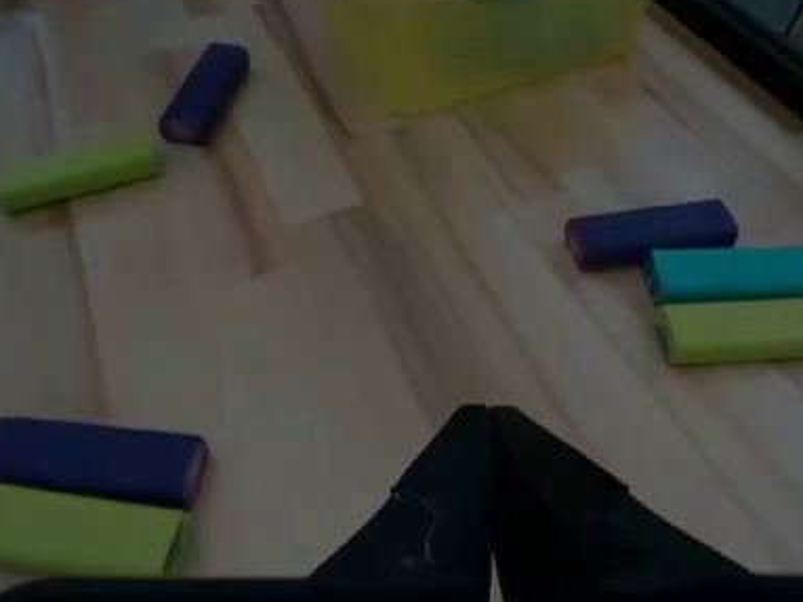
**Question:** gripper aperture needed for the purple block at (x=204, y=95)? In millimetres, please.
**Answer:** 28 mm

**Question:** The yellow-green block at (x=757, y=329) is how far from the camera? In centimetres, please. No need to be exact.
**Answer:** 28 cm

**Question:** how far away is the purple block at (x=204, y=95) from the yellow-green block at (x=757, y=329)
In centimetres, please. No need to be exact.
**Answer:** 30 cm

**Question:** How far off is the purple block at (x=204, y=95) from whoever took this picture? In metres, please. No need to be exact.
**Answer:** 0.37 m

